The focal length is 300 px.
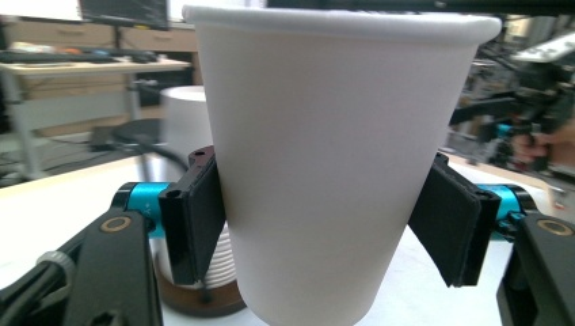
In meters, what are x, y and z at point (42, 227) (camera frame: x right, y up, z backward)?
(-0.246, -0.065, -0.293)

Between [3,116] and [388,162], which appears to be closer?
[388,162]

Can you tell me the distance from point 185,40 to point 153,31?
280mm

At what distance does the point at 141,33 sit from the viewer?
2.343 metres

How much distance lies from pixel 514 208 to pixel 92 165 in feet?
7.059

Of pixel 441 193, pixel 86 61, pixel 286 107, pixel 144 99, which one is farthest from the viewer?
pixel 144 99

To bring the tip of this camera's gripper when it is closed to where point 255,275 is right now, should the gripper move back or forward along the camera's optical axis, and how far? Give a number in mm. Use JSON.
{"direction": "back", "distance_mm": 25}

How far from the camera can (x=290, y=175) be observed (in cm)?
6.6

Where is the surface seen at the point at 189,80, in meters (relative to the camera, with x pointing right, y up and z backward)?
(-0.931, 0.774, -2.772)

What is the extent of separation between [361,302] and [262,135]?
0.066 metres

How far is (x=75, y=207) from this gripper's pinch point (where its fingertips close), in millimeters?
332

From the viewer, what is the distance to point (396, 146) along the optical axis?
2.43 inches

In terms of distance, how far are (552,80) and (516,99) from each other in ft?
0.147

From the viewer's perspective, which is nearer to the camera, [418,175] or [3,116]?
[418,175]

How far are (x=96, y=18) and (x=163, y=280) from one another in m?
1.834

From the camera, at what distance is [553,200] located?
18.06 inches

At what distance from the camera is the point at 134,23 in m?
1.691

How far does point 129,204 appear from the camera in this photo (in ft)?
0.261

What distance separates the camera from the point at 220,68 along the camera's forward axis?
0.202ft

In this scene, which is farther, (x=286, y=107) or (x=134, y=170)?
(x=134, y=170)

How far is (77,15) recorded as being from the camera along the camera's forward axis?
141.8 cm

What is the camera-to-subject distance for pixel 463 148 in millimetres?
2649

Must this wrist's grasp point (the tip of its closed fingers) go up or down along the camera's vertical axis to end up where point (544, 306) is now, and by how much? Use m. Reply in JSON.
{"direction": "down", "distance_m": 0.018}

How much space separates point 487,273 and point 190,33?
287.7cm

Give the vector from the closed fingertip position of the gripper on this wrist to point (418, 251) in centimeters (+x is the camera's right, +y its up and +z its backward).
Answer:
(13.1, -8.8, -20.2)

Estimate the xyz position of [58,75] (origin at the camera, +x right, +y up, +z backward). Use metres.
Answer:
(-0.898, 0.343, -1.145)

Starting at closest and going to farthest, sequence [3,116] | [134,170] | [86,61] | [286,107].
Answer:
[286,107]
[134,170]
[86,61]
[3,116]
